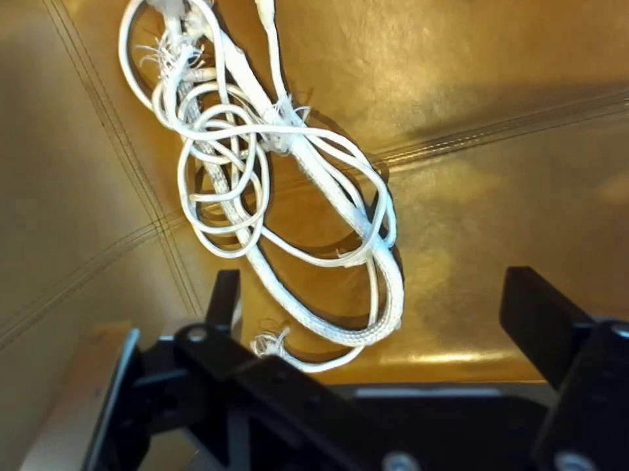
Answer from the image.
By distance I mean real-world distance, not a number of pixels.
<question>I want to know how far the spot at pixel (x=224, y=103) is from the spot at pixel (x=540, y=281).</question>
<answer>~28.0 cm</answer>
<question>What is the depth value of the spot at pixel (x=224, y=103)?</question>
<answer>Approximately 36.7 cm.</answer>
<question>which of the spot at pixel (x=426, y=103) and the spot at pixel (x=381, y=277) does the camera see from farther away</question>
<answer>The spot at pixel (x=381, y=277).</answer>
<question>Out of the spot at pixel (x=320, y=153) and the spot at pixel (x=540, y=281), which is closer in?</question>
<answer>That would be the spot at pixel (x=540, y=281).</answer>
